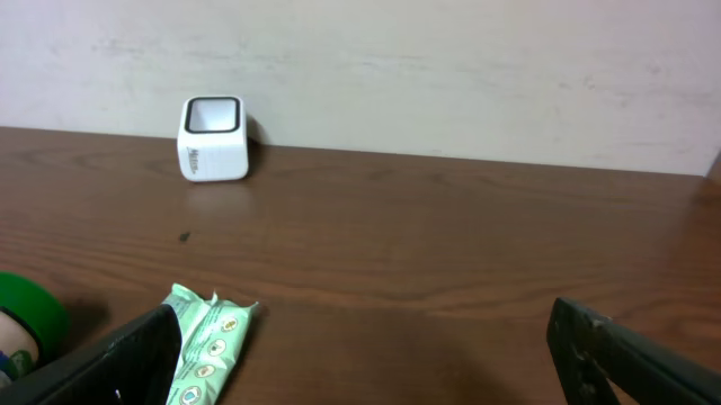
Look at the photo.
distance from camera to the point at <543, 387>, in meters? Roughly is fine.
Seen from the camera, the point at <543, 387> lies at a depth of 0.26 m.
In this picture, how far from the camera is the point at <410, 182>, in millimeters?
Seen from the camera, the point at <410, 182> lies at a depth of 526 mm.
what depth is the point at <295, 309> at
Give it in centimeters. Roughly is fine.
In camera coordinates, the point at <295, 309> has a depth of 31 cm.
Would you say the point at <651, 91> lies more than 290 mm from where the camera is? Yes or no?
yes
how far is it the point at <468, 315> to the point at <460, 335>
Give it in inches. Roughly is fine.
The estimated distance from the point at <460, 335> to the point at <468, 315> is 1 in.
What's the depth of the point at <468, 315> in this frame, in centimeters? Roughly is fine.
The distance between the lens and the point at <468, 315> is 32 cm.
